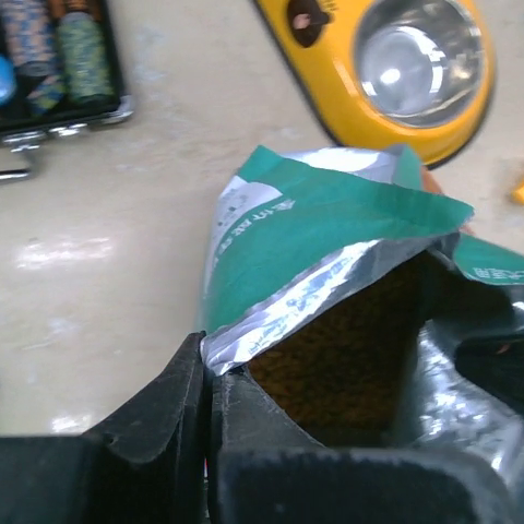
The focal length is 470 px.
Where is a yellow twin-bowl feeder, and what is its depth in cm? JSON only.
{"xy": [390, 59], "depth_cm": 49.0}
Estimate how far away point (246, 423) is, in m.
0.081
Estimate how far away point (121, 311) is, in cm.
47.3
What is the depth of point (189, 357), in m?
0.120
